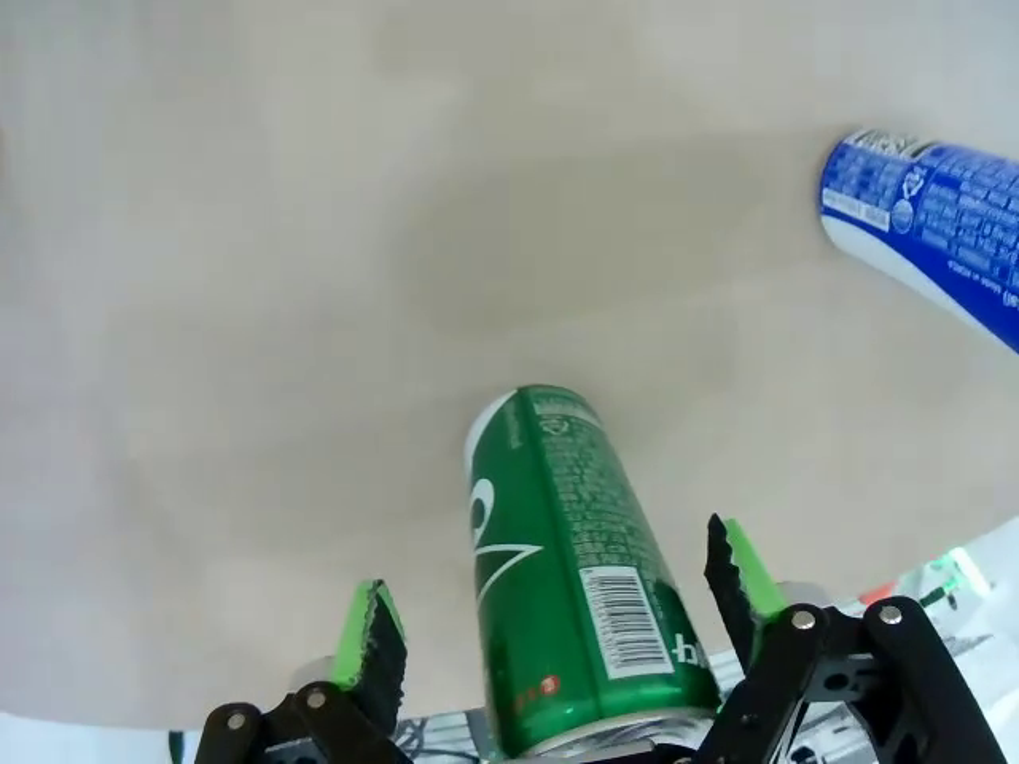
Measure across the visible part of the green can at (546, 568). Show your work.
Physical size ≈ 4.6 cm
Edge pixels: (475, 583), (656, 546)
Size in pixels = √((656 − 475)² + (583 − 546)²) = 185 px
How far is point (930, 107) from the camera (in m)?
0.161
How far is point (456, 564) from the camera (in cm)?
24.8
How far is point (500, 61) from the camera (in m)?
0.150
